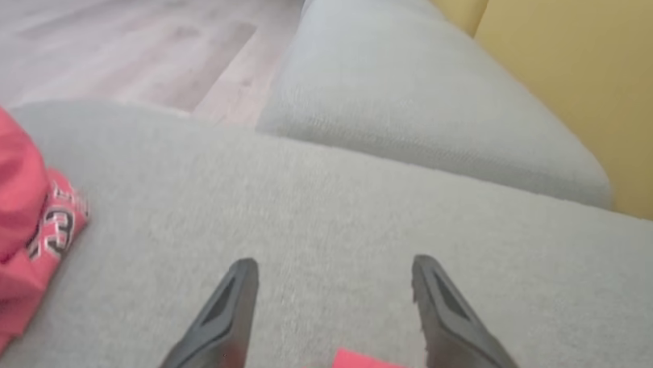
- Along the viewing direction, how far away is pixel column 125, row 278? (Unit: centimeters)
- about 20.1 centimeters
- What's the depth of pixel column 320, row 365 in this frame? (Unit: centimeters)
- about 17.8 centimeters
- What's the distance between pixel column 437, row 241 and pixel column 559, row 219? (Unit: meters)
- about 0.157 meters
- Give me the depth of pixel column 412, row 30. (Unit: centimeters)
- about 104.3 centimeters
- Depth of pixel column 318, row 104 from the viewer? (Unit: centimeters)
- about 56.9 centimeters
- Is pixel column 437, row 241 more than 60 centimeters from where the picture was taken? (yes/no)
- no
